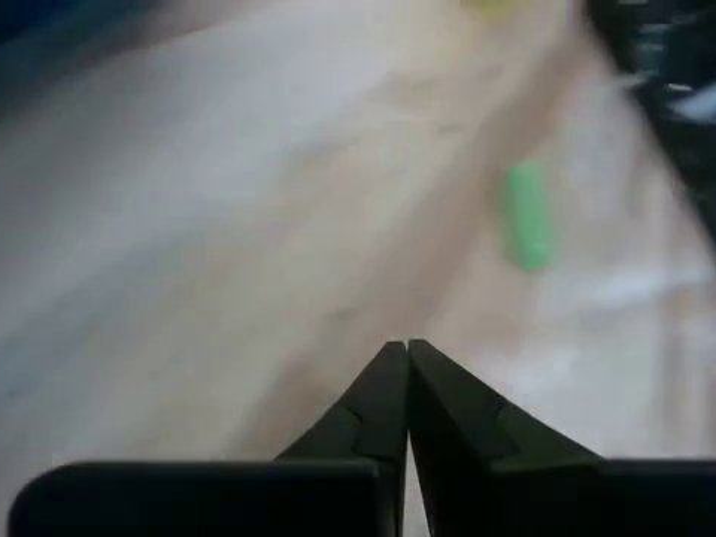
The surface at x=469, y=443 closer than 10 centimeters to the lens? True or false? true
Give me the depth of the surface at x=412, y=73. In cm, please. 21
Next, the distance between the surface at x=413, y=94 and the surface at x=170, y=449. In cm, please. 17
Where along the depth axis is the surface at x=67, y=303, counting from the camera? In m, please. 0.10
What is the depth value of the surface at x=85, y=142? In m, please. 0.11
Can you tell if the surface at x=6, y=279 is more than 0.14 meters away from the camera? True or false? false
